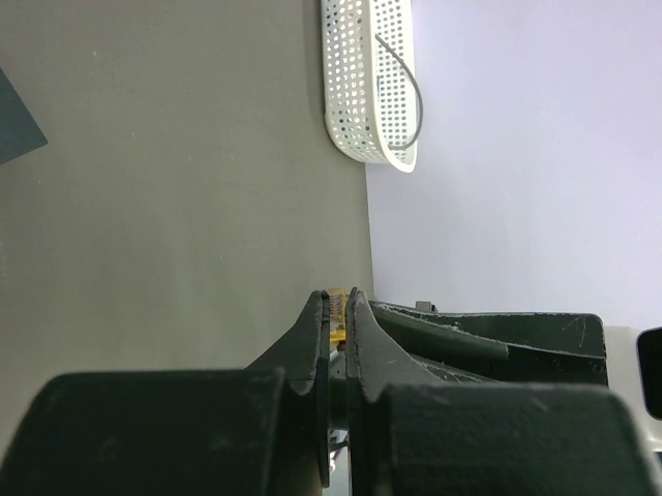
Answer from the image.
1. Which of the spot at (269,135) and the spot at (90,183) is at the greater distance from the camera?
The spot at (269,135) is further away.
2. Estimate the true distance between the spot at (575,145) and the spot at (269,135).
Around 49.7 centimeters, point to point.
3. Estimate how far from the lens the spot at (628,195) is.
About 61.0 centimeters from the camera.
4. How far away does the spot at (575,145) sit from the point where this was shot?
63.8 centimeters or so.
